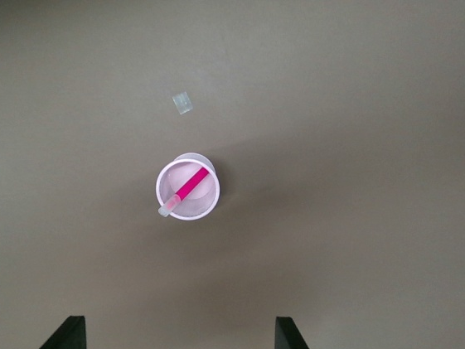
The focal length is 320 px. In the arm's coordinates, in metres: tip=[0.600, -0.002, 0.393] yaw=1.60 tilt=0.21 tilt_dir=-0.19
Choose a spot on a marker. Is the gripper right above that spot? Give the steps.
Marker: at (193, 185)
Where the gripper would land: (205, 177)
Offset right in the image ≈ -0.018 m
Offset up in the image ≈ -0.006 m
Image right, in the arm's axes = (cos(yaw), sin(yaw)) = (cos(1.60), sin(1.60)) = (-0.029, 1.000)
Image up, in the arm's axes = (-sin(yaw), cos(yaw)) = (-1.000, -0.029)
Move = offset right × image right + offset up × image up = -0.018 × (-0.029, 1.000) + (-0.006) × (-1.000, -0.029) = (0.007, -0.018) m
New position = tip + move = (0.600, -0.002) + (0.007, -0.018) = (0.607, -0.020) m
Length of the move = √(0.007² + (-0.018)²) = 0.019 m
Lined up (within 0.02 m)? 0.019 < 0.02, so yes
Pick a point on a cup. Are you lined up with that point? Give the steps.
Cup: at (214, 196)
Where the gripper would land: (205, 177)
Offset right in the image ≈ 0.013 m
Offset up in the image ≈ -0.019 m
Image right, in the arm's axes = (cos(yaw), sin(yaw)) = (cos(1.60), sin(1.60)) = (-0.029, 1.000)
Image up, in the arm's axes = (-sin(yaw), cos(yaw)) = (-1.000, -0.029)
Move = offset right × image right + offset up × image up = 0.013 × (-0.029, 1.000) + (-0.019) × (-1.000, -0.029) = (0.019, 0.014) m
New position = tip + move = (0.600, -0.002) + (0.019, 0.014) = (0.619, 0.012) m
Length of the move = √(0.019² + 0.014²) = 0.024 m
Lined up (within 0.02 m)? 0.024 ≥ 0.02, so no
